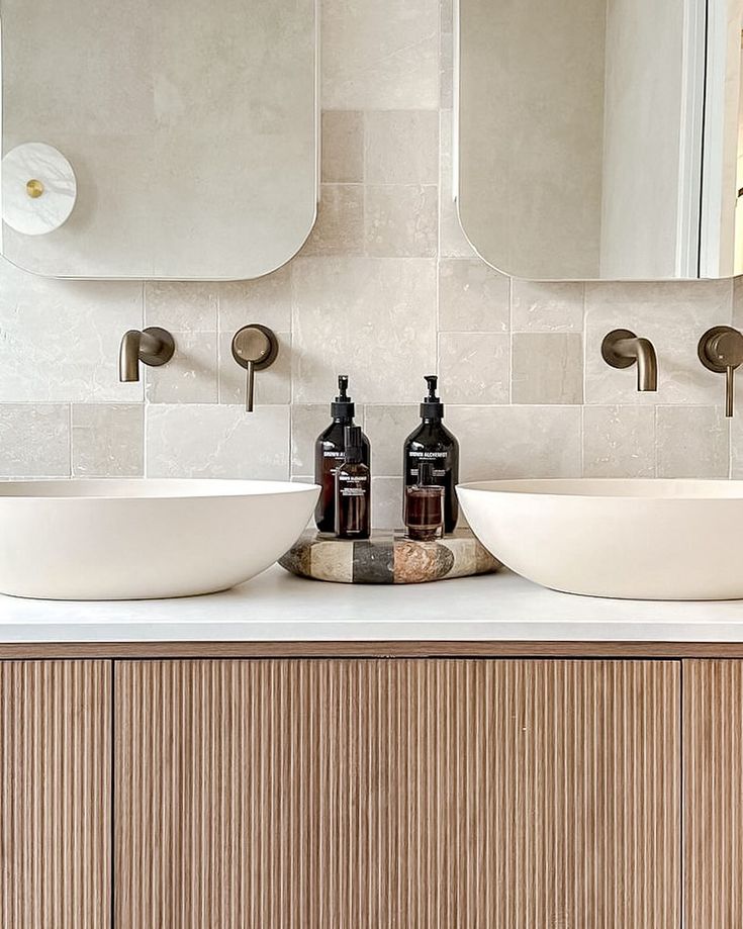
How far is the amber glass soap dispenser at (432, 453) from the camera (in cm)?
165.5
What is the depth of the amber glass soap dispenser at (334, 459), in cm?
163.4
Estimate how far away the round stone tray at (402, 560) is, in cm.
147.5
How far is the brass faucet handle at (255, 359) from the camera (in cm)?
175.6
